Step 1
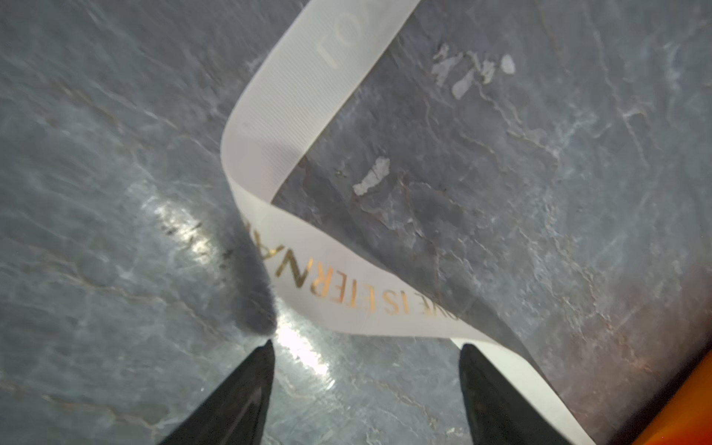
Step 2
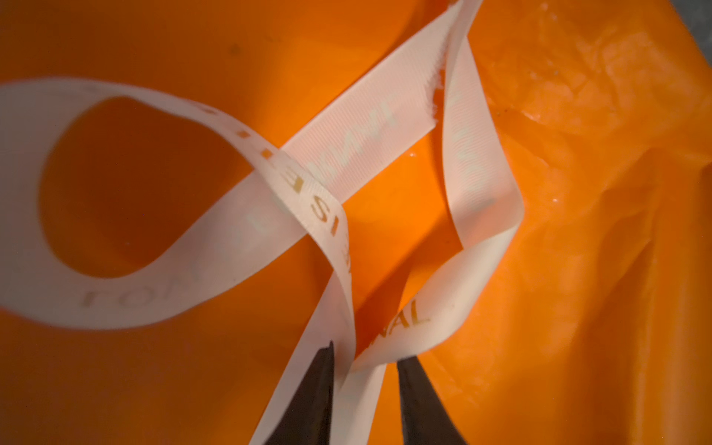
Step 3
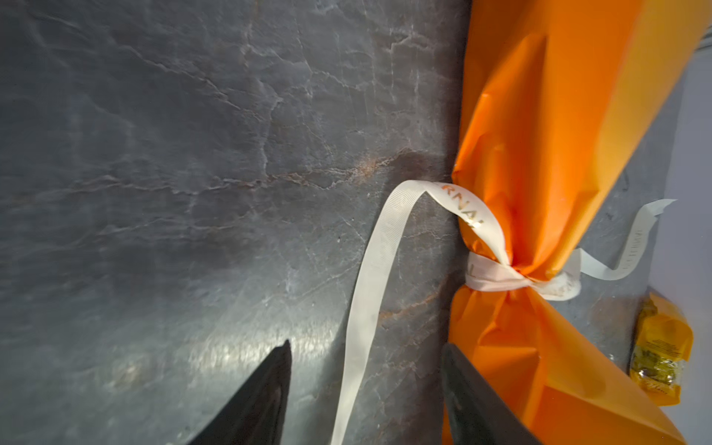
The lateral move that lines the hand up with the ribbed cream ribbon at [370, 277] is 0.008 m right.
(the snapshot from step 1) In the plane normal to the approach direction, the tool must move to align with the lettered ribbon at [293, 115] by 0.022 m left and 0.079 m up.
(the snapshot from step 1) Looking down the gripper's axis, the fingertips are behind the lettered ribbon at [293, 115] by 0.030 m.
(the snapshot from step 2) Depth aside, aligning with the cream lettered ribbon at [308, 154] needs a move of 0.016 m left and 0.069 m up.
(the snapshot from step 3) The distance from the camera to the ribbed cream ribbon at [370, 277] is 0.172 m.
